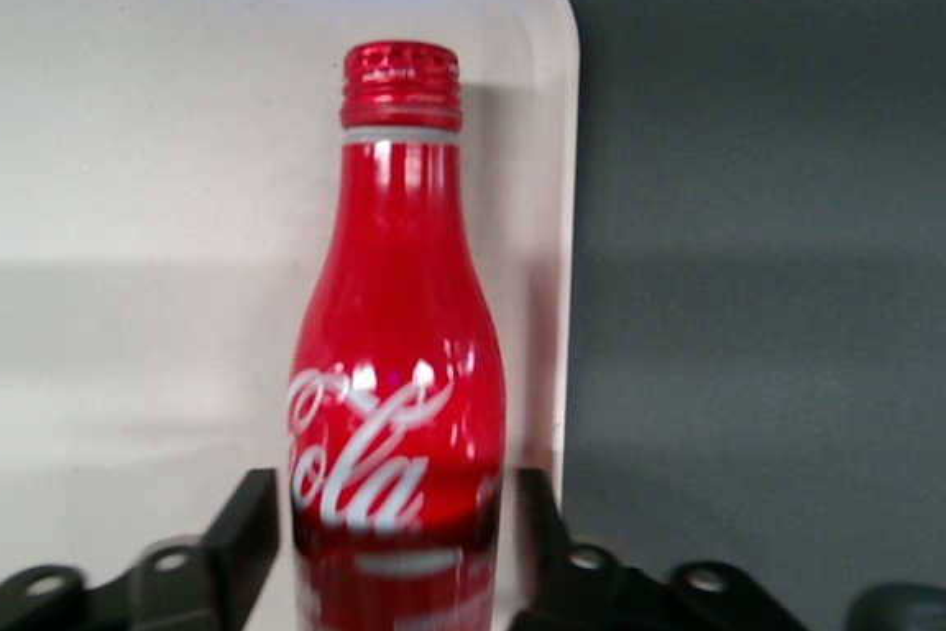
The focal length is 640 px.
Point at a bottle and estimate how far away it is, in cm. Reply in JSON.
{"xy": [396, 385], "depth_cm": 12.3}
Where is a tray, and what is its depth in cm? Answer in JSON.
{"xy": [119, 74], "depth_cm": 17.2}
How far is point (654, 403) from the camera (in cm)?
18.5
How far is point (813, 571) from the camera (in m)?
0.191
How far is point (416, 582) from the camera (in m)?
0.126
